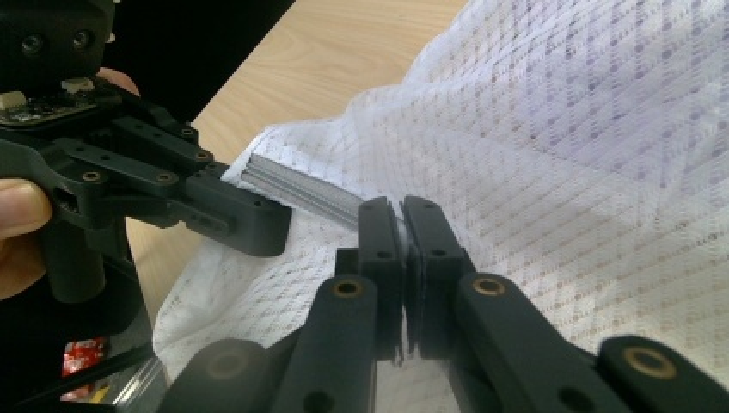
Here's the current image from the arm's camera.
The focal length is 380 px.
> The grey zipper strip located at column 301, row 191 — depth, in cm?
13.3 cm
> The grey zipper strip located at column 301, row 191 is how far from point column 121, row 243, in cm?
8.7 cm
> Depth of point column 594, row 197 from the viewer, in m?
0.136 m
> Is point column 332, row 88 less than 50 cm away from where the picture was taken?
yes
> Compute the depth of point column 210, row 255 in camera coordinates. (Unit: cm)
15.5 cm
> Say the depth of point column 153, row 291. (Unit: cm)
29.8 cm
